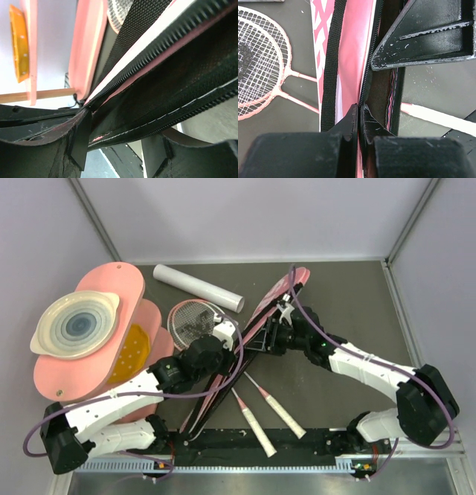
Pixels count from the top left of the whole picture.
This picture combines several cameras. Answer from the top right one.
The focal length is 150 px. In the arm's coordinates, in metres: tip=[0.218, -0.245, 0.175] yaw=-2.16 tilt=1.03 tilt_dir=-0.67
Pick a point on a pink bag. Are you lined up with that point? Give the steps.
Pink bag: pixel (349, 63)
Going straight down, the gripper lands at: (350, 109)
Gap right in the picture ~ -0.011 m
Gap up in the picture ~ 0.048 m
Picture right, in the arm's axes = (cos(yaw), sin(yaw)) = (cos(-2.16), sin(-2.16)) = (-0.556, -0.831)
Picture up, in the arm's axes = (-sin(yaw), cos(yaw)) = (0.831, -0.556)
Move = gap right * picture right + gap up * picture up = -0.011 * (-0.556, -0.831) + 0.048 * (0.831, -0.556) = (0.046, -0.018) m
New position = tip + move = (0.218, -0.245) + (0.046, -0.018) = (0.264, -0.263) m
Length of the move = sqrt(0.046**2 + (-0.018)**2) = 0.049 m
Lined up (within 0.02 m)? 0.049 >= 0.02, so no
